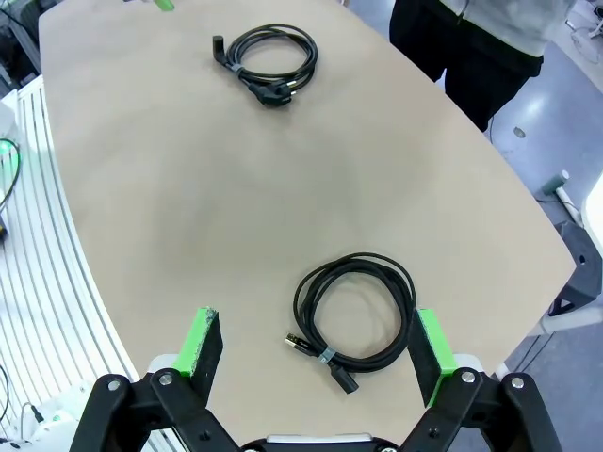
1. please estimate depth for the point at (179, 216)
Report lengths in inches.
~16.0 in
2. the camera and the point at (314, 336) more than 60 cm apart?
no
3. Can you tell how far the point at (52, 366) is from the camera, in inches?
~17.8 in
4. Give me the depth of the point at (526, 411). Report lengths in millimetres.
~70 mm
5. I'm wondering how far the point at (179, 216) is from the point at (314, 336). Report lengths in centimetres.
~22.0 cm
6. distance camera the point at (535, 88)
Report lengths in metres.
~1.837 m
